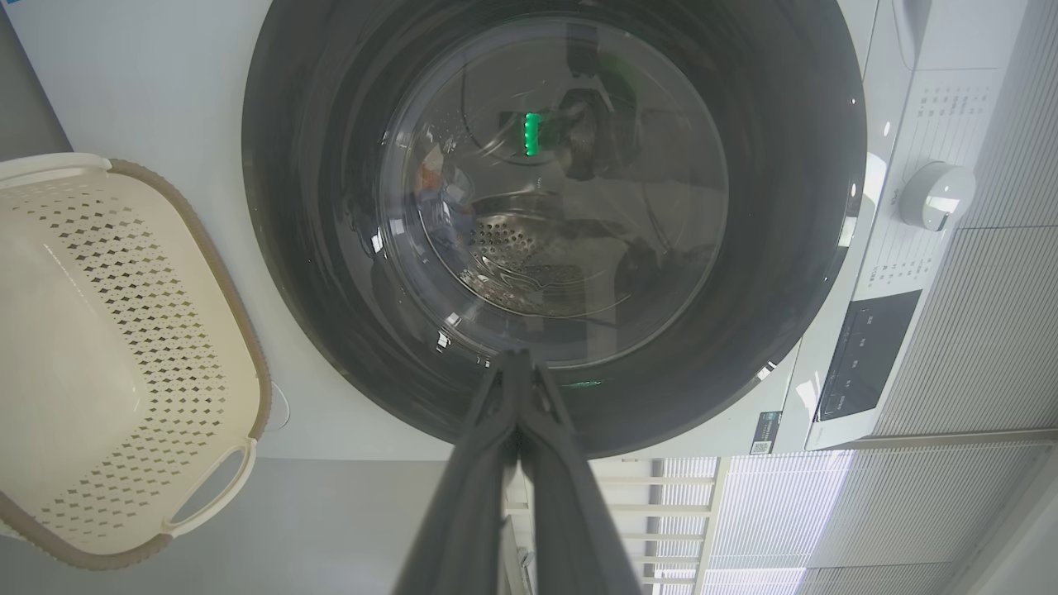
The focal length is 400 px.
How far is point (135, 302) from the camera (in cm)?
38.2
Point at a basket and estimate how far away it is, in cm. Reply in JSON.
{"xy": [134, 373], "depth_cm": 40.2}
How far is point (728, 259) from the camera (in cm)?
33.1
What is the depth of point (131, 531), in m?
0.30
